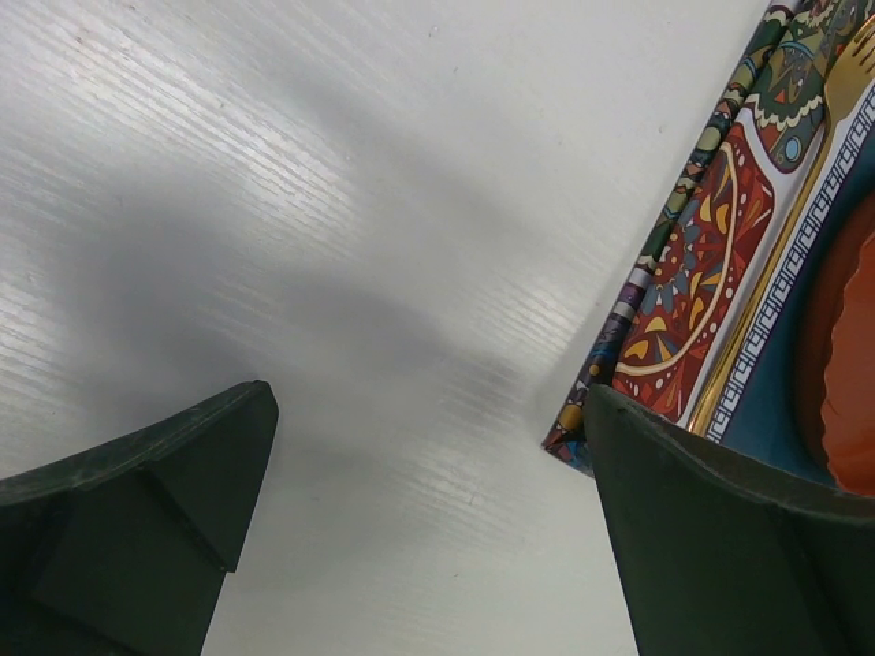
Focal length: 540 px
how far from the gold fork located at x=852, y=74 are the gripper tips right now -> Approx. 221 mm
